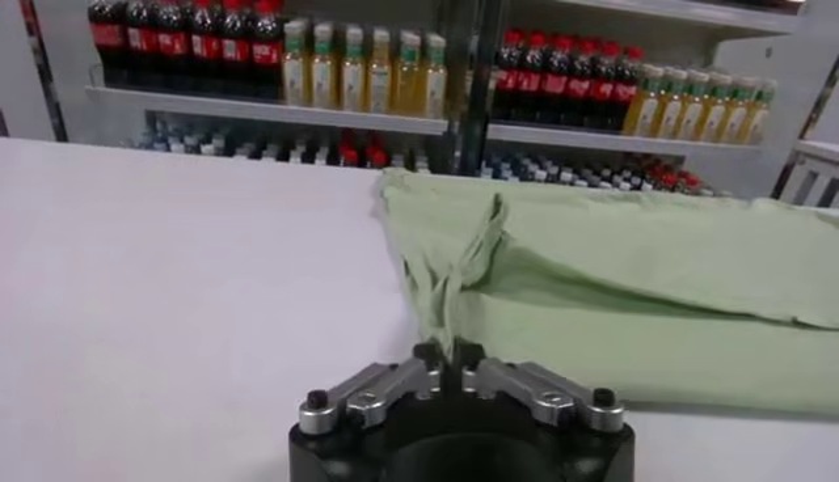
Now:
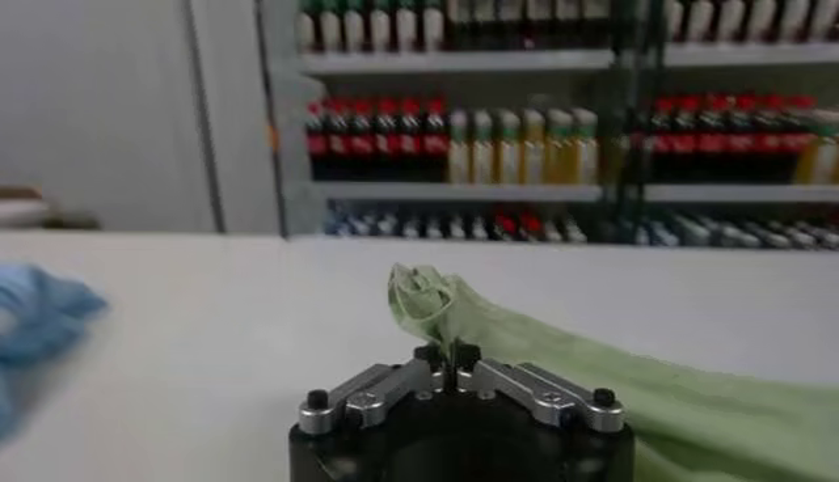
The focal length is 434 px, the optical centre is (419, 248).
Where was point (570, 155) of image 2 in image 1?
[418, 82]
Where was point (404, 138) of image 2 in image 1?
[226, 42]
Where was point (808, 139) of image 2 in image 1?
[635, 91]
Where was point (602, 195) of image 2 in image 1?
[447, 130]
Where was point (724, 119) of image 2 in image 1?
[567, 61]
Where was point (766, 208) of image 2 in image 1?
[598, 156]
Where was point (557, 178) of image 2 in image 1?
[403, 107]
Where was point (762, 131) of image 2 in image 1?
[597, 78]
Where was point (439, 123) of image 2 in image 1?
[270, 29]
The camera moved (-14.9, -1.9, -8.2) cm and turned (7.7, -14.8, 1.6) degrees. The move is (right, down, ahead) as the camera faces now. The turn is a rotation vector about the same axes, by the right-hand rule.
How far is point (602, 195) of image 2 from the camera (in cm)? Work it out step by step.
Same point in image 1: (447, 130)
Lens distortion: small
Corrected for the turn = (447, 130) rotated by (-7.7, 14.8, -1.6) degrees = (559, 184)
Shift in x = 559 − 602 = -43 px
Pixels from centre = 559 − 419 = 140 px
Depth = (focal length × move right − pixels from centre × move ahead) ÷ shift = (434 × (-14.9) − 140 × (-8.2)) ÷ (-43) = (-6466.6 − (-1148)) ÷ (-43) = -5318.6 ÷ (-43) = 123.7 cm
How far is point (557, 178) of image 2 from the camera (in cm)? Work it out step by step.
Same point in image 1: (403, 107)
Lens distortion: small
Corrected for the turn = (403, 107) rotated by (-7.7, 14.8, -1.6) degrees = (512, 166)
Shift in x = 512 − 557 = -45 px
Pixels from centre = 512 − 419 = 93 px
Depth = (focal length × move right − pixels from centre × move ahead) ÷ shift = (434 × (-14.9) − 93 × (-8.2)) ÷ (-45) = (-6466.6 − (-762.6)) ÷ (-45) = -5704 ÷ (-45) = 126.8 cm
